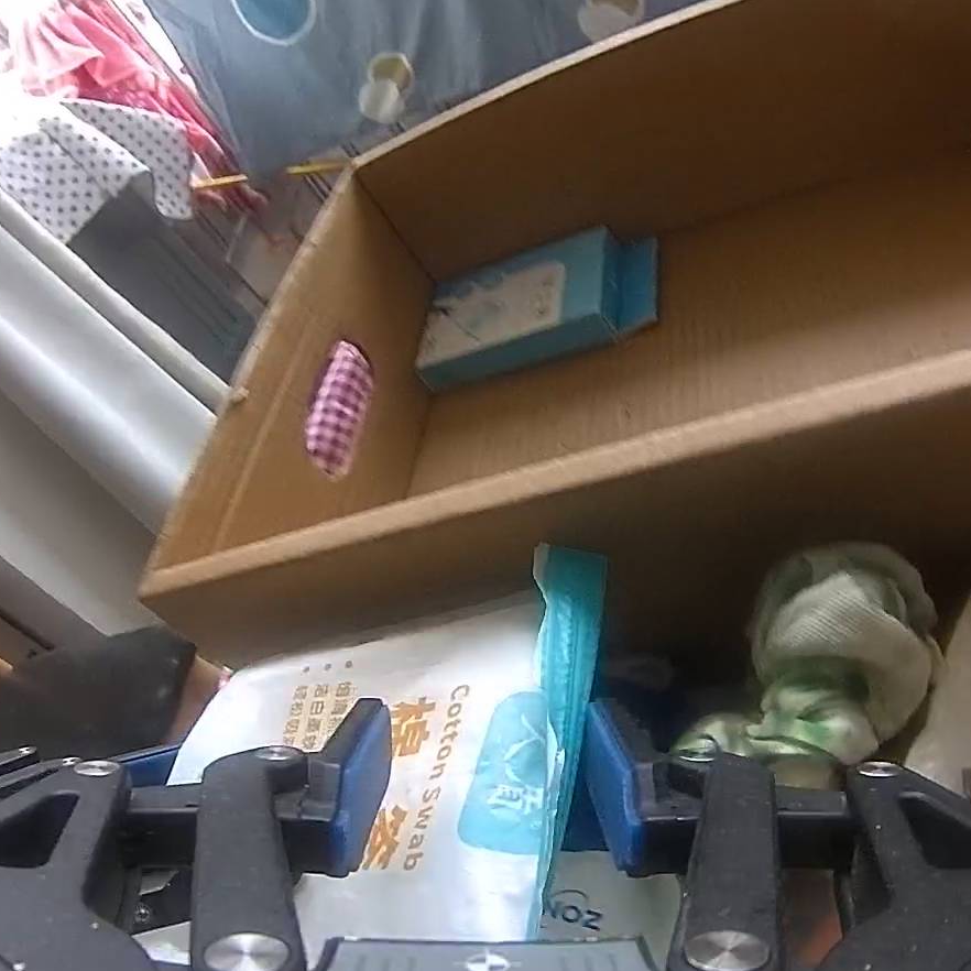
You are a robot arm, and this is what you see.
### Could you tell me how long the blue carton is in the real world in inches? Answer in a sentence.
It's 5.0 in long.

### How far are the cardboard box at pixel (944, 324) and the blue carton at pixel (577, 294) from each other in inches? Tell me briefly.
Somewhere around 6.9 in.

